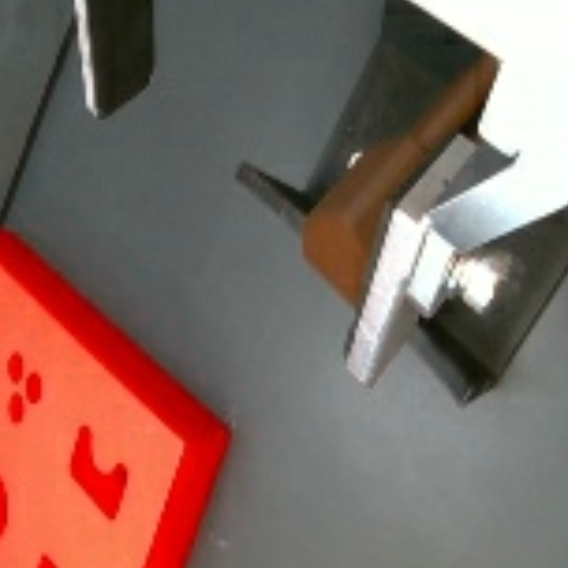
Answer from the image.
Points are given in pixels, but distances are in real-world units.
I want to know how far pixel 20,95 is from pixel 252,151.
Approx. 0.190 meters.
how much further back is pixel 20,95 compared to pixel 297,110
Approx. 0.074 meters.
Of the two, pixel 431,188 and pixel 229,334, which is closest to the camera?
Pixel 431,188.
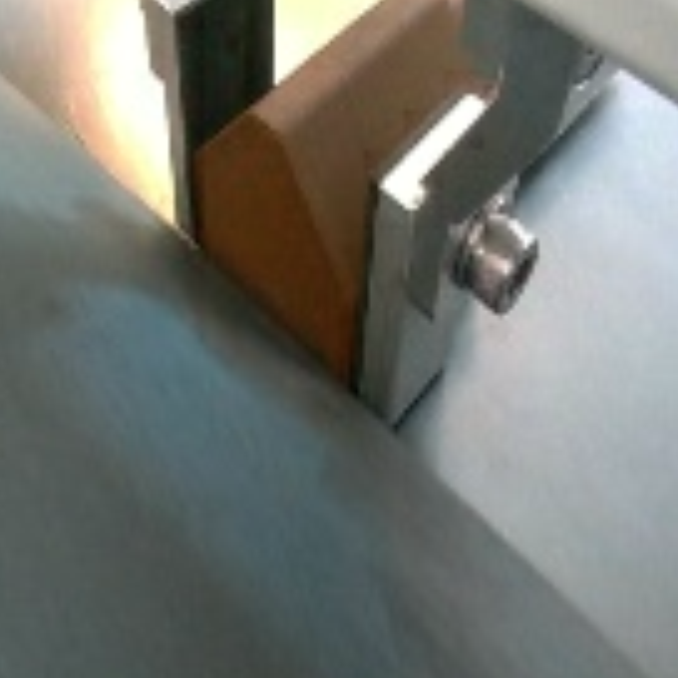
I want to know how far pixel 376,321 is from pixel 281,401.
Approx. 0.025 meters.
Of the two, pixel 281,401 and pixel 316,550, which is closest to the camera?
Pixel 316,550.
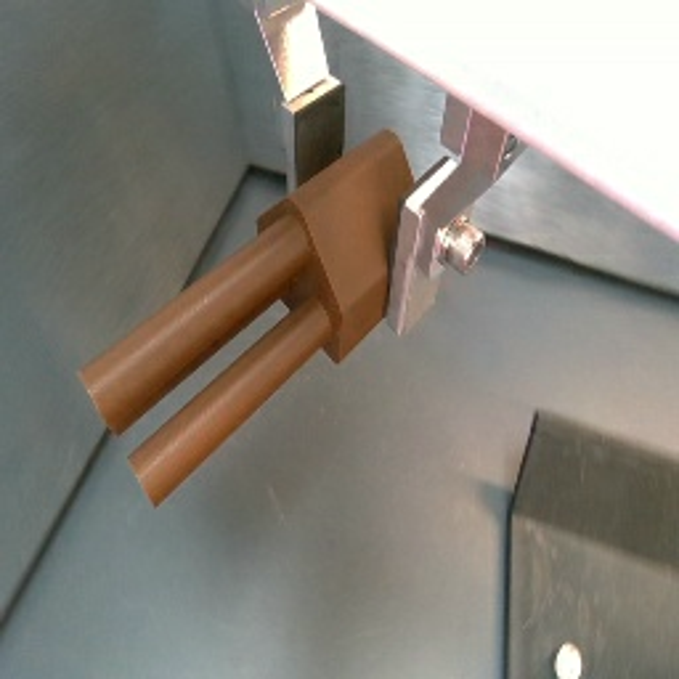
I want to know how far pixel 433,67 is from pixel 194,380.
Approx. 0.193 meters.
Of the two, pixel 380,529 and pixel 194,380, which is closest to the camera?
Pixel 380,529.
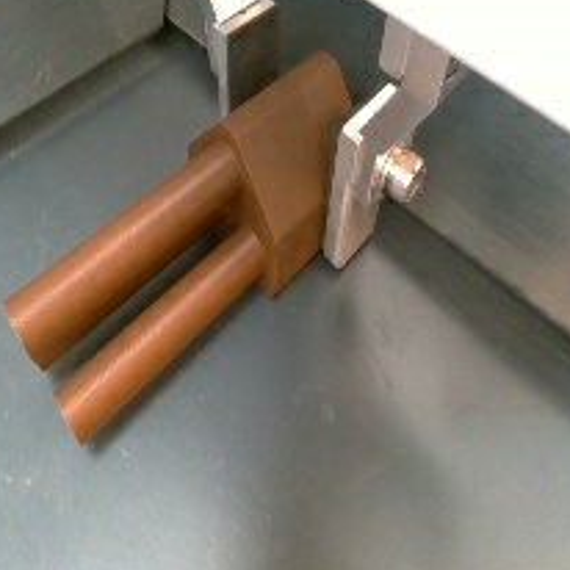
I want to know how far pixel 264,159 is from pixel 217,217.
Approx. 0.019 meters.
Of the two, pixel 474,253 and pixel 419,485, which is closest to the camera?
Pixel 419,485.
